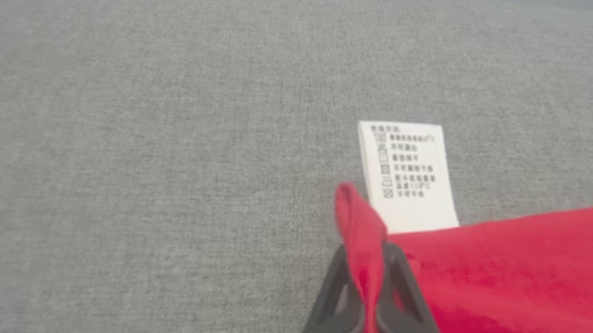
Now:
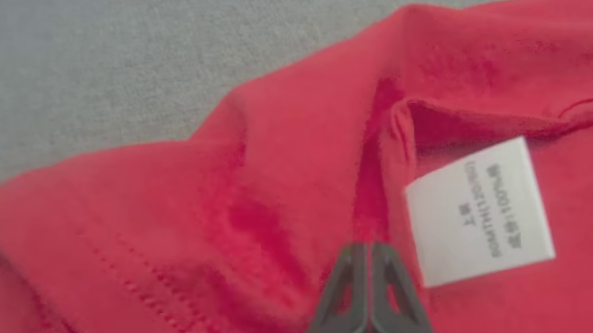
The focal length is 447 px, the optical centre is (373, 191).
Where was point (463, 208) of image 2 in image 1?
moved
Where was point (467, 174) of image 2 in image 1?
moved
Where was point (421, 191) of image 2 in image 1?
moved
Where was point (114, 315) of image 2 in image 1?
out of view
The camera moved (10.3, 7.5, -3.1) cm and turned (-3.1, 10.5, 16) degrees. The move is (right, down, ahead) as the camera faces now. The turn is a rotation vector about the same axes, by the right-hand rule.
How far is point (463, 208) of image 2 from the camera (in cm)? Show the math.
Match in image 1: it moved, so can't triangulate
Depth ≈ 9.2 cm
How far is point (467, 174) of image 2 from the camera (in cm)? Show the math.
Match in image 1: it moved, so can't triangulate
Depth ≈ 9.2 cm
